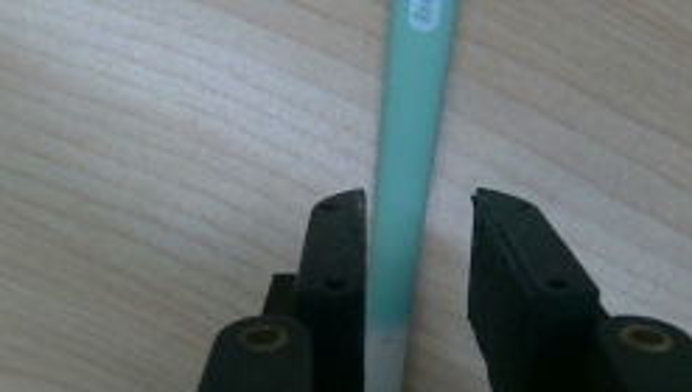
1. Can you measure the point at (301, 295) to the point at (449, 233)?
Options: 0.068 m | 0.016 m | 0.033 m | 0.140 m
0.068 m
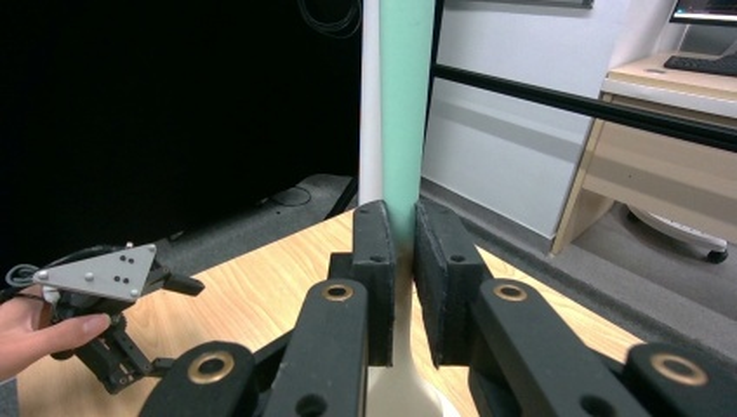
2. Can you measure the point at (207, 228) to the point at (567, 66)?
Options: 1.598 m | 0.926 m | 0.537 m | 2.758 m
1.598 m
